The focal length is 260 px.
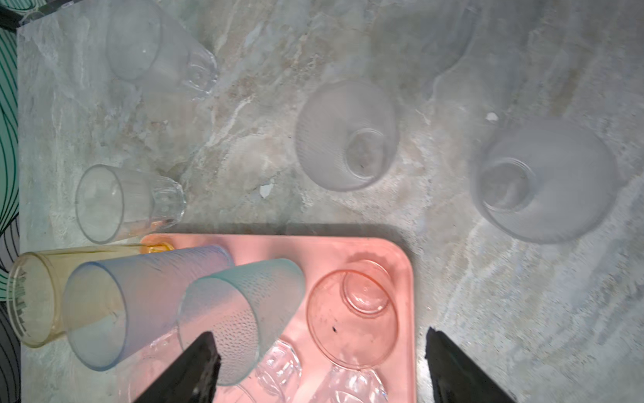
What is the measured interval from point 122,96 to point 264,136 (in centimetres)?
26.0

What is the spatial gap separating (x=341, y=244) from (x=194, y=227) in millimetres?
206

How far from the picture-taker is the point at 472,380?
0.236 ft

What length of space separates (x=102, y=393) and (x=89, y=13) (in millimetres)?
570

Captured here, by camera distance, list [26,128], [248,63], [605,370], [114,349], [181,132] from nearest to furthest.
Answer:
[114,349] → [605,370] → [248,63] → [181,132] → [26,128]

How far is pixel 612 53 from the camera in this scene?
0.218 metres

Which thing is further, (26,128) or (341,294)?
(26,128)

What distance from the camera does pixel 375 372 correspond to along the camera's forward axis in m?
0.274

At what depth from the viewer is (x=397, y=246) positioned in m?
0.259

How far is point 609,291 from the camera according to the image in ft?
0.719

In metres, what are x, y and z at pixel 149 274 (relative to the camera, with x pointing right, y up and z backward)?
(-0.150, -0.059, -0.223)

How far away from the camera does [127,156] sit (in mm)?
387

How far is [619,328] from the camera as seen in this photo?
0.714 feet

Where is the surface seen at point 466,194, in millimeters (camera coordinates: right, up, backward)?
(136, 6, -250)

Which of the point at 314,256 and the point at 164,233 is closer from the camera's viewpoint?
the point at 314,256

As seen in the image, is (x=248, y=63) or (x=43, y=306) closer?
(x=43, y=306)

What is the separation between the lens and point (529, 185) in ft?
0.768

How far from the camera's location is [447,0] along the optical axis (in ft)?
0.833

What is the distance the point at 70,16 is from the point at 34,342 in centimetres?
48.2

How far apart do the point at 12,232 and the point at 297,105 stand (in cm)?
60.5

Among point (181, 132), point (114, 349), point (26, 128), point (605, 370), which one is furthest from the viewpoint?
point (26, 128)

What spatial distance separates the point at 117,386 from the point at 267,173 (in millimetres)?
396

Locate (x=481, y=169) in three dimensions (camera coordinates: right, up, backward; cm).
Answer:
(14.8, 2.8, -24.6)
